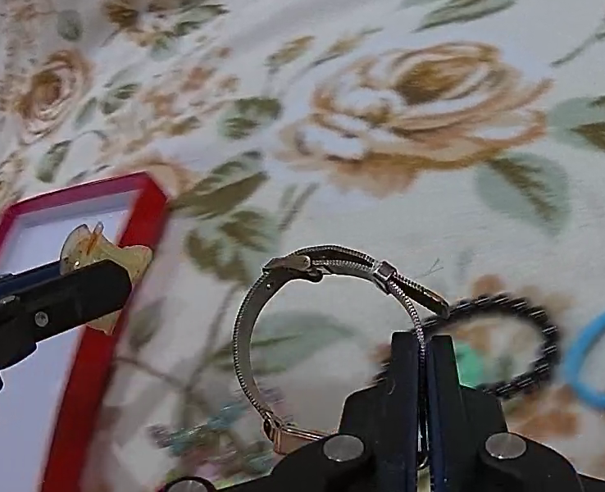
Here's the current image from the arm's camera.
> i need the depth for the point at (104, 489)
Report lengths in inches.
9.2 in
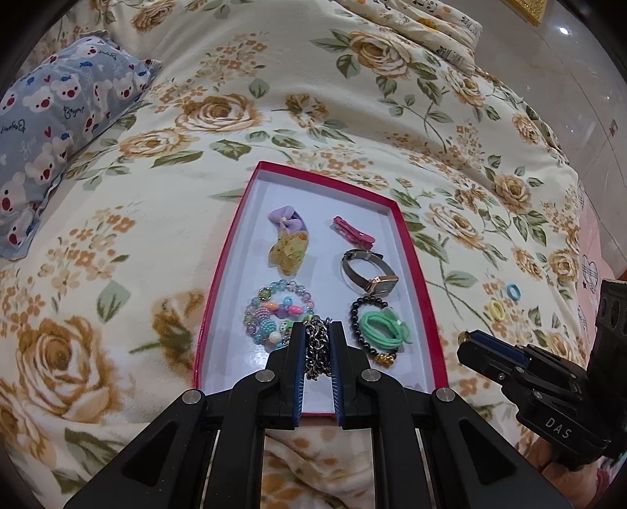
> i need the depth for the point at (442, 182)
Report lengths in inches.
20.0 in
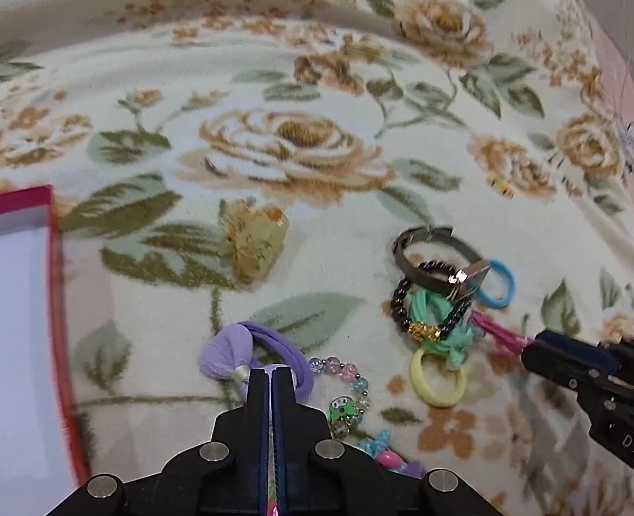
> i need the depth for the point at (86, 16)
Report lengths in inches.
10.9 in
